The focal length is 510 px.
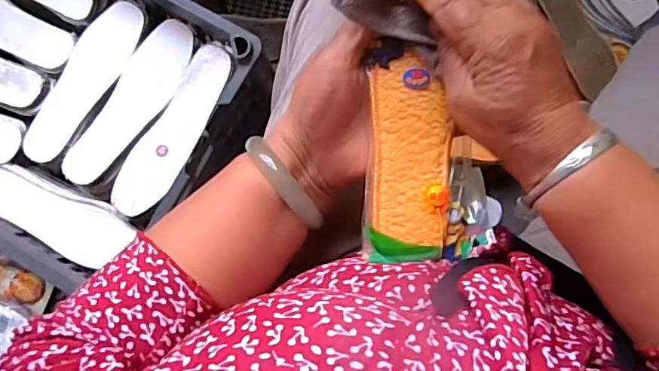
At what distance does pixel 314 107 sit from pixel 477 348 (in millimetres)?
163

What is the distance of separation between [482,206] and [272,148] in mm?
146

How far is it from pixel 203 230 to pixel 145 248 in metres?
0.041

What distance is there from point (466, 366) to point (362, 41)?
19.7 centimetres

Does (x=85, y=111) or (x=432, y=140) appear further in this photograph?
(x=85, y=111)

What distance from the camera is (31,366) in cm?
27.1

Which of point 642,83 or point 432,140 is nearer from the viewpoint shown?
point 432,140

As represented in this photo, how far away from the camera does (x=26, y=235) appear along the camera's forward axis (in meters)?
0.609

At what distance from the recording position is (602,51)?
796 mm

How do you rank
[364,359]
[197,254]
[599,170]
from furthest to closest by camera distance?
[197,254]
[599,170]
[364,359]

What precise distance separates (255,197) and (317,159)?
4.6 cm

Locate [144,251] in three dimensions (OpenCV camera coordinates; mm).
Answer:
(-115, 41, 320)

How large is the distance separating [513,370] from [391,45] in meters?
0.203

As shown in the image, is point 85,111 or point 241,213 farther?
point 85,111

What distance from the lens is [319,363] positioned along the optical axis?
214 mm

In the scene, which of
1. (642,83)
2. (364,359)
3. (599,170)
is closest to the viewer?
(364,359)

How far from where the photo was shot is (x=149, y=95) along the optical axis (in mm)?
624

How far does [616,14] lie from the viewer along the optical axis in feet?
2.643

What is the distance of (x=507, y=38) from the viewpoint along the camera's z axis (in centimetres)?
27.0

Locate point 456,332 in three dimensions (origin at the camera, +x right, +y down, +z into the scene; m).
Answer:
(0.059, 0.068, 0.238)

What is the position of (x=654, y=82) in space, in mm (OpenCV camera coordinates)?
(373, -118, 589)

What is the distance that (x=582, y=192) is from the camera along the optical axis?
27.8 centimetres

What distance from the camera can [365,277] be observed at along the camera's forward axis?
1.008 feet
